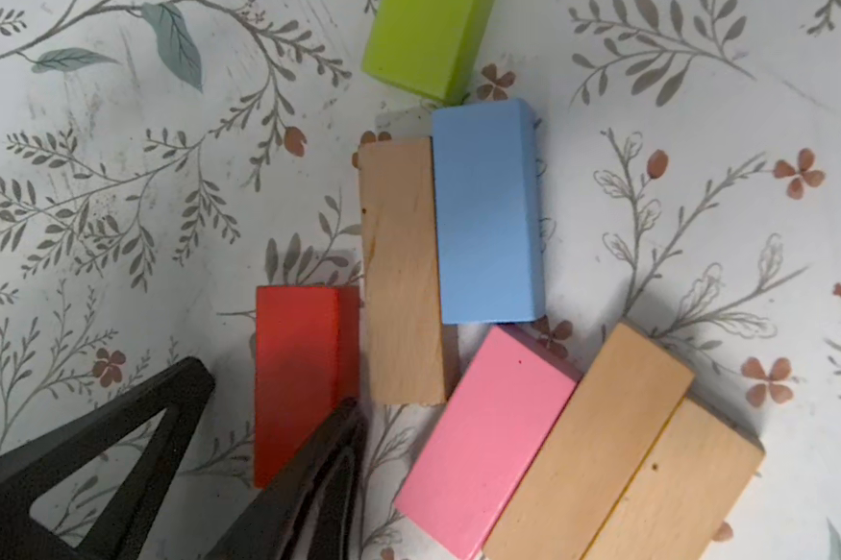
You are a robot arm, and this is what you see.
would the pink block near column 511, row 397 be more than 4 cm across no
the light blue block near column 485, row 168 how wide about 3.1 cm
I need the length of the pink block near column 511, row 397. about 6.1 cm
